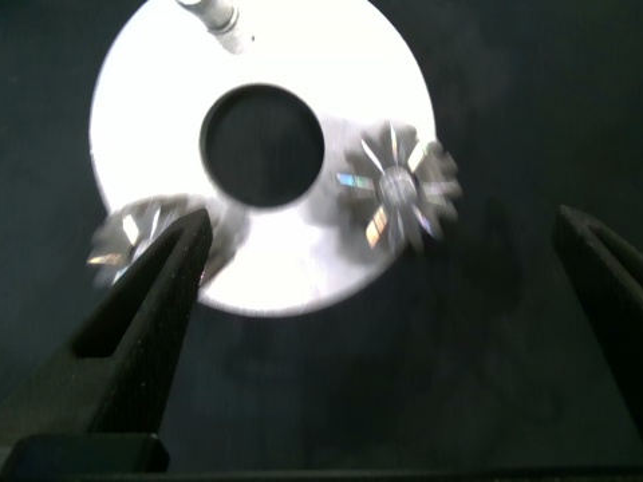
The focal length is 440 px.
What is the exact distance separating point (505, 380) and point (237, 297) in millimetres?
125

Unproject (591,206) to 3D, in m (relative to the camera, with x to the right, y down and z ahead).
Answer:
(0.111, -0.014, 0.172)

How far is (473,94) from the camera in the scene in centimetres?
16.8

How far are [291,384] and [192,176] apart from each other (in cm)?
10.3

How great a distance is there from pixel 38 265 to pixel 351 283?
14.0 cm

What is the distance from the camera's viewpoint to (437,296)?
186 millimetres

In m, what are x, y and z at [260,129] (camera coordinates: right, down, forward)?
(-0.024, -0.045, 0.178)

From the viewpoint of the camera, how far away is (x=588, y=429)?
193 millimetres

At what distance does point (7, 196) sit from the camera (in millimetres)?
194

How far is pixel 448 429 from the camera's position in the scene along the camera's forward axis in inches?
7.85

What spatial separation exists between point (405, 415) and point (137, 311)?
0.490 ft

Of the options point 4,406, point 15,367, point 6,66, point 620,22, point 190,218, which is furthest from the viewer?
point 15,367

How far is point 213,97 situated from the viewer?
171 millimetres

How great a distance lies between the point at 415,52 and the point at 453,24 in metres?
0.017

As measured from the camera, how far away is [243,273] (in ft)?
0.607

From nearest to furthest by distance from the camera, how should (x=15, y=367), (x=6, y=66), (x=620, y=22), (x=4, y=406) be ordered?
(x=4, y=406) < (x=620, y=22) < (x=6, y=66) < (x=15, y=367)

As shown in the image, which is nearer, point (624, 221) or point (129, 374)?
point (129, 374)

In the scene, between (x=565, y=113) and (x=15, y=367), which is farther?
(x=15, y=367)

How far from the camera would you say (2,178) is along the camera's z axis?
7.59 inches

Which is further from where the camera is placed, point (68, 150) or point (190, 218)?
point (68, 150)

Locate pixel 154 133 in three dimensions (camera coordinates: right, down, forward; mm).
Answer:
(-66, -43, 175)

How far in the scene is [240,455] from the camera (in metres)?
0.212
